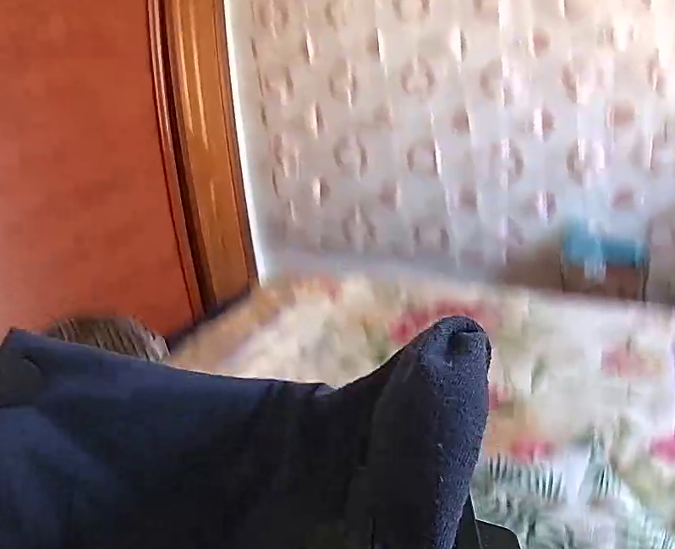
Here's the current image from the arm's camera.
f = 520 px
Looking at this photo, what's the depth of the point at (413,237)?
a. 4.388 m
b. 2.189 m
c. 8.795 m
b
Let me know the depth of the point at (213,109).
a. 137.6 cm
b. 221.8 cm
b
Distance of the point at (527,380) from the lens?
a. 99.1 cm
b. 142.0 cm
a
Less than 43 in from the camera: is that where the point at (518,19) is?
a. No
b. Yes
a
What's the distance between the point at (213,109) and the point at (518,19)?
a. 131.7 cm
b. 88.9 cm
a
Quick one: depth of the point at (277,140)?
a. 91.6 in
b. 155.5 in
a
